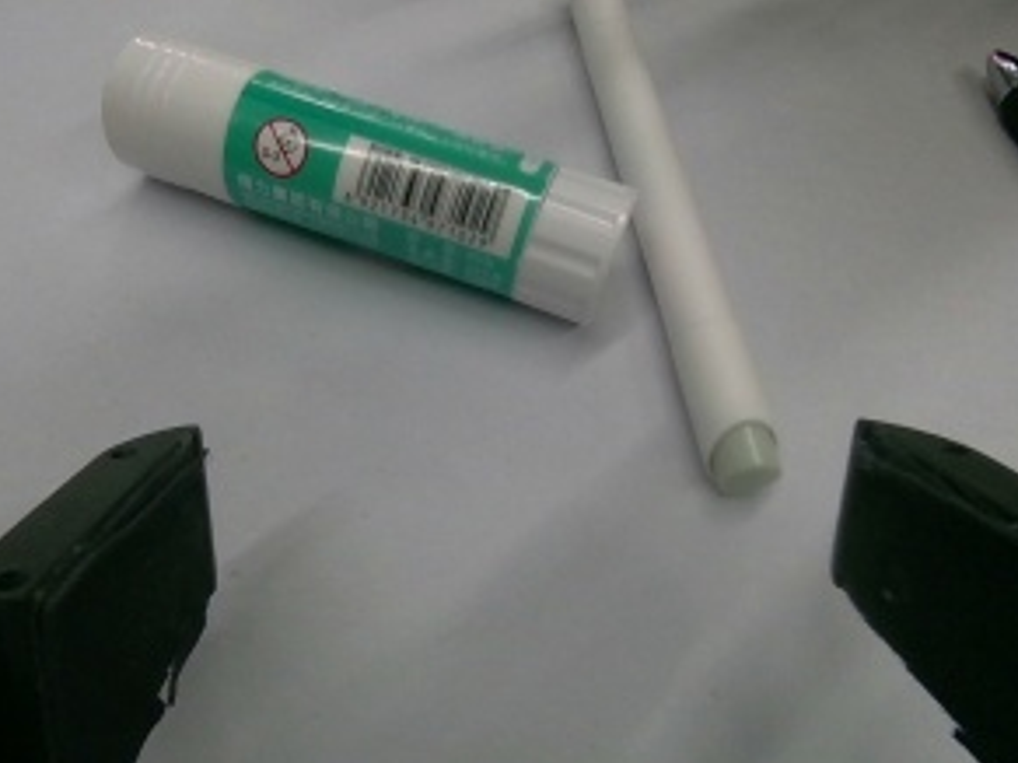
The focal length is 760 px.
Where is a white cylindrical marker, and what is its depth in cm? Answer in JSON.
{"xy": [736, 446], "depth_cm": 12.1}
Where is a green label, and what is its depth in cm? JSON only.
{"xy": [376, 180], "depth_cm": 13.0}
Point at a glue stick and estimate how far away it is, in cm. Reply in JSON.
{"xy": [302, 155], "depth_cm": 13.2}
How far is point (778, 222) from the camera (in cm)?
16.1
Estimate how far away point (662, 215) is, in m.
0.15
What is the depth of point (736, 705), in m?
0.11
